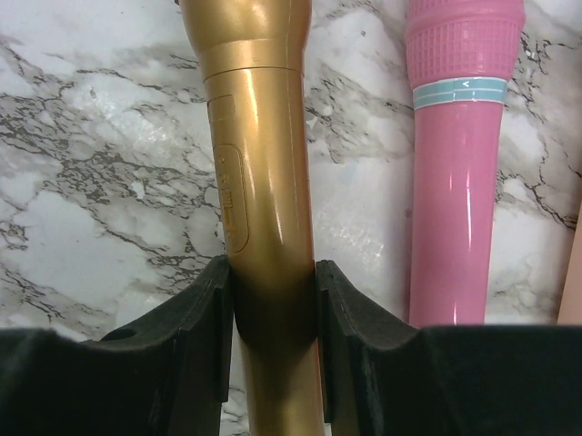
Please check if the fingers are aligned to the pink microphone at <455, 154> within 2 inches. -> nope
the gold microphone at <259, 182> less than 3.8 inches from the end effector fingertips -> yep
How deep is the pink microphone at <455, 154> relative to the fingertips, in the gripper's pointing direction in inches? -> Around 1.2 inches forward.
